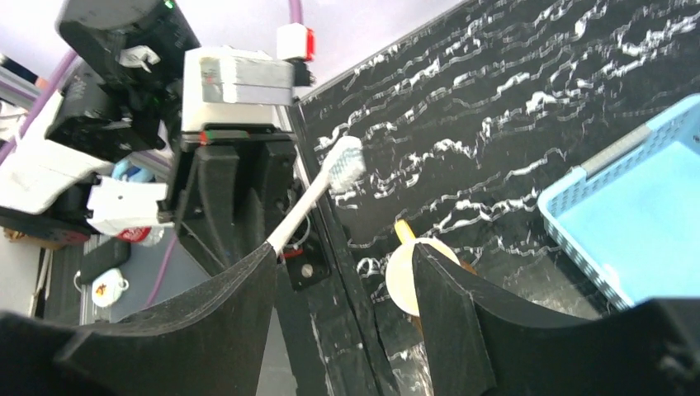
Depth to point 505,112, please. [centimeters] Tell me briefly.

Seen from the camera, point 505,112 lies at a depth of 54.4 cm.

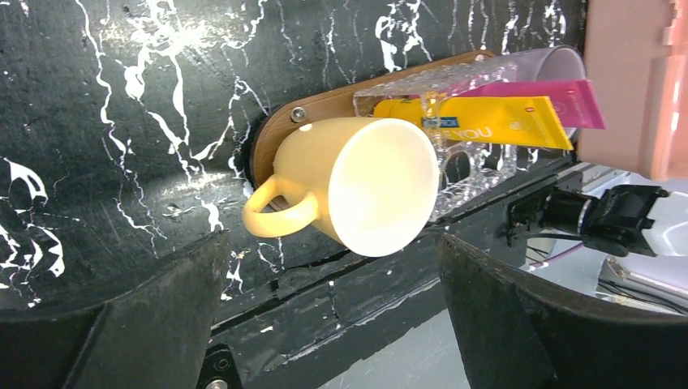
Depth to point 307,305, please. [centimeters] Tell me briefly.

Seen from the camera, point 307,305 lies at a depth of 35.5 cm.

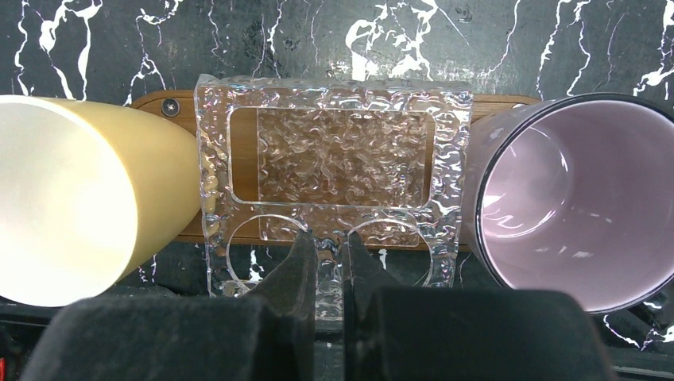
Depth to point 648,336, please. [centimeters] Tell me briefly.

Seen from the camera, point 648,336 lies at a depth of 26.5 cm.

